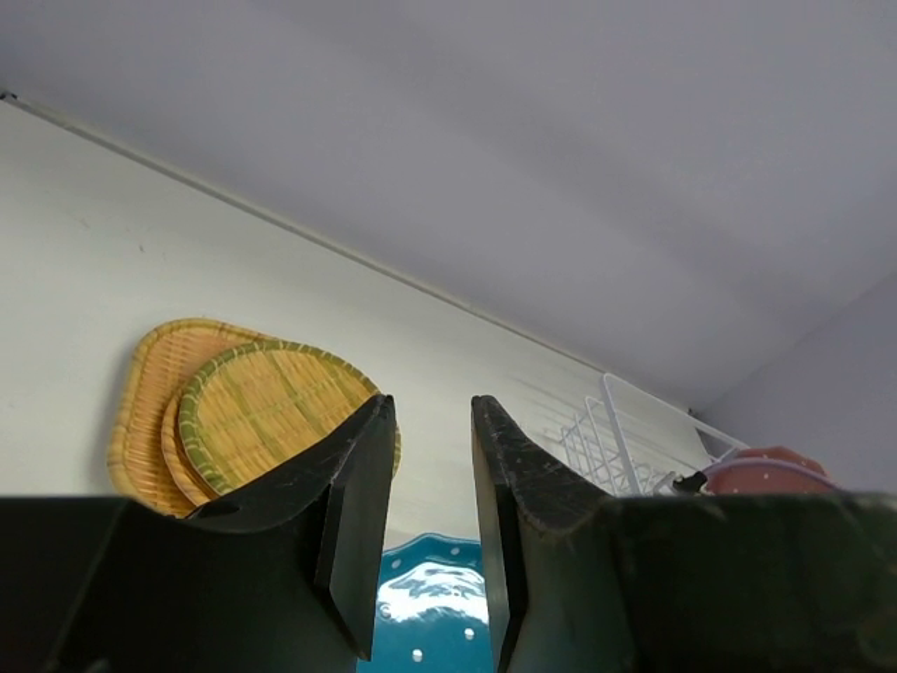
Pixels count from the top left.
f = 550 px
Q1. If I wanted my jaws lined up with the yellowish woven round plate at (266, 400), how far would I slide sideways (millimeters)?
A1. 147 mm left or so.

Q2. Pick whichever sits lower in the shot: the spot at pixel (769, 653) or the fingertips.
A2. The spot at pixel (769, 653) is lower in the shot.

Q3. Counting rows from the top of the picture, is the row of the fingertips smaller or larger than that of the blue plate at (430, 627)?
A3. The row number is smaller for the fingertips.

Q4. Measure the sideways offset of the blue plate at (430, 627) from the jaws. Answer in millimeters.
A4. 10 mm left.

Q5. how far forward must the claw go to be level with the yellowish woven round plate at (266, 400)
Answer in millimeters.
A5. Something like 168 mm.

